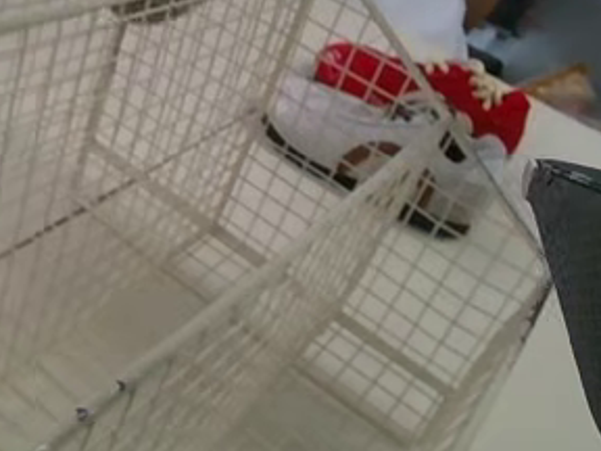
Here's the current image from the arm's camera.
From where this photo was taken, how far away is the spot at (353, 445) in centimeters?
The camera is 38.2 cm from the spot at (353, 445).
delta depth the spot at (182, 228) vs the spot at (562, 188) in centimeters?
Approximately 33.4 cm.
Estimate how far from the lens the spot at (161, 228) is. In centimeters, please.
The depth is 42.8 cm.
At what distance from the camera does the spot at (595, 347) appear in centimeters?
Roughly 9.5 cm.
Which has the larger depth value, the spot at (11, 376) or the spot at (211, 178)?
The spot at (211, 178) is deeper.
